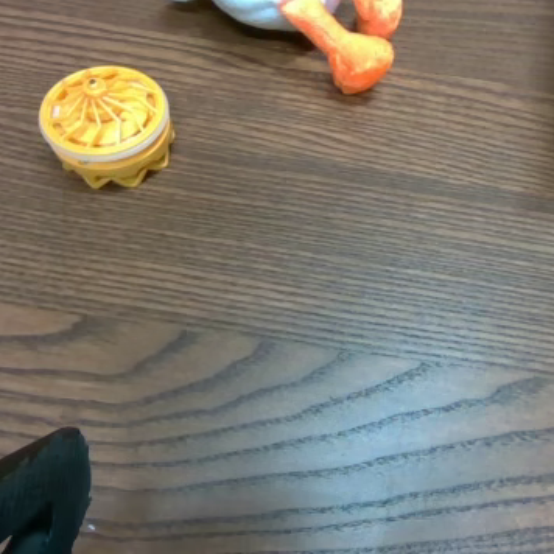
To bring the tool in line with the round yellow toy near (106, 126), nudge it left.
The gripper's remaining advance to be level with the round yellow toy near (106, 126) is 5 inches.
